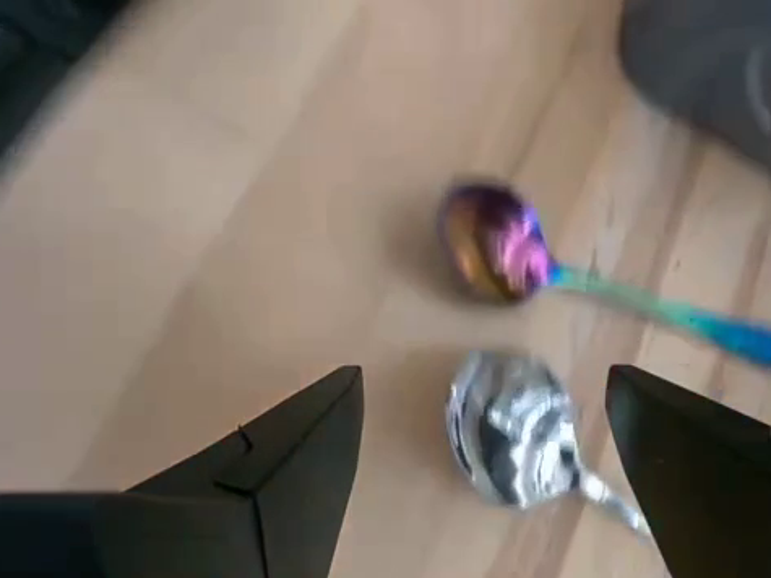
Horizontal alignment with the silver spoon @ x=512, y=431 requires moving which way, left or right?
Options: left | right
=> right
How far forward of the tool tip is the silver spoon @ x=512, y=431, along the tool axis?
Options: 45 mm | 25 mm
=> 25 mm
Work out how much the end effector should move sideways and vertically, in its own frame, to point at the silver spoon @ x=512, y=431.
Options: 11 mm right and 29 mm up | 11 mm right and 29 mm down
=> 11 mm right and 29 mm down
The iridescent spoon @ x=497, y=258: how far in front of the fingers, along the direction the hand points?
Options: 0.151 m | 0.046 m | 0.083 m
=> 0.046 m
